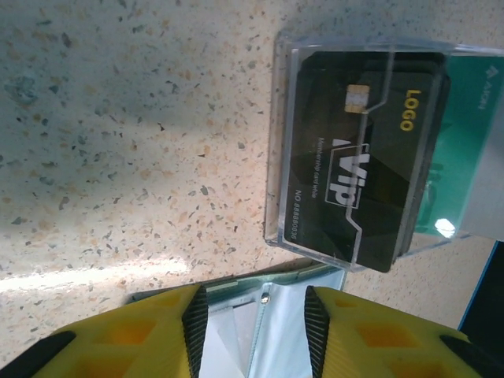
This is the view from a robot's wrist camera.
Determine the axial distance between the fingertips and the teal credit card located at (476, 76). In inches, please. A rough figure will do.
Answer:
3 inches.
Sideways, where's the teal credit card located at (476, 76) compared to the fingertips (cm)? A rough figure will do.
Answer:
Right 10 centimetres.
